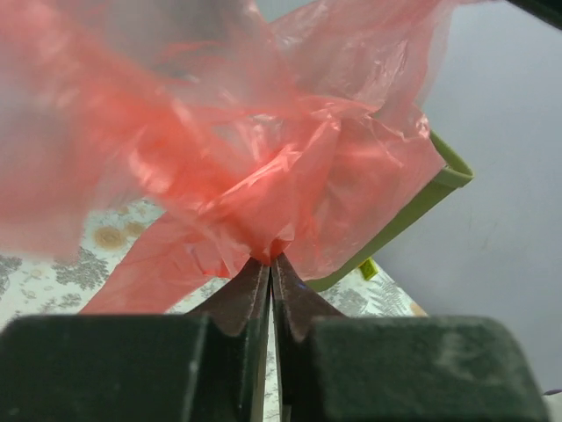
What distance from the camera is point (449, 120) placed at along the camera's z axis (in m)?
0.700

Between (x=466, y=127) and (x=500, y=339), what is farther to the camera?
(x=466, y=127)

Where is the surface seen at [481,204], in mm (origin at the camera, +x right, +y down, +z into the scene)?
(427, -20, 702)

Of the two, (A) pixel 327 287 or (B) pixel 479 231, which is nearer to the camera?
(A) pixel 327 287

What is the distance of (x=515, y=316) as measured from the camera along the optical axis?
2.348 ft

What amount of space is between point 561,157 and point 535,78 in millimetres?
151

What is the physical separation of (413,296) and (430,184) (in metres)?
0.470

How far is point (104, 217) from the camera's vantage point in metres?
0.469

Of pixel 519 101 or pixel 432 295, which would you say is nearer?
pixel 519 101

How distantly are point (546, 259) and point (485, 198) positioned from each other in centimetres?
16.2

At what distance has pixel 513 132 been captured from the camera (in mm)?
649

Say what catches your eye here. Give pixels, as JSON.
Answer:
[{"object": "film", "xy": [263, 167]}]

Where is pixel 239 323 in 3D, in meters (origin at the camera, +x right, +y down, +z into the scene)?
(-0.007, 0.023, 0.071)

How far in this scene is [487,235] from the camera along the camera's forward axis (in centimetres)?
70.9

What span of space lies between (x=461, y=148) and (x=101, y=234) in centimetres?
67.9

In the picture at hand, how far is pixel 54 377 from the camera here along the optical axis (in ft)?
0.099

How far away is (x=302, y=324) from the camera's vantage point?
0.070 m

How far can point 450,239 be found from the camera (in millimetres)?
747
